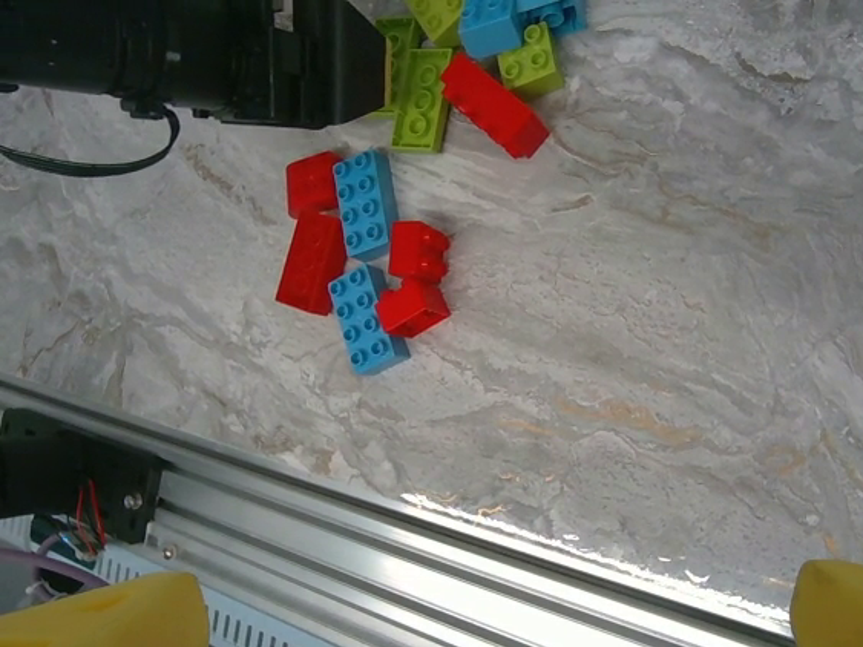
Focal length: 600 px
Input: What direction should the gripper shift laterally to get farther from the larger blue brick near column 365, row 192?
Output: Right.
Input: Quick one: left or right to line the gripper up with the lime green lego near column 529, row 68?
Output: Right.
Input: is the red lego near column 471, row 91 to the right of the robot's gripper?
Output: Nope.
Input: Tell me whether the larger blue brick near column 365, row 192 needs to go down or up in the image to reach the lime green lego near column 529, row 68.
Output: Up.
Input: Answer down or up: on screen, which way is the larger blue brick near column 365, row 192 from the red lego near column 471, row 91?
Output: Down.
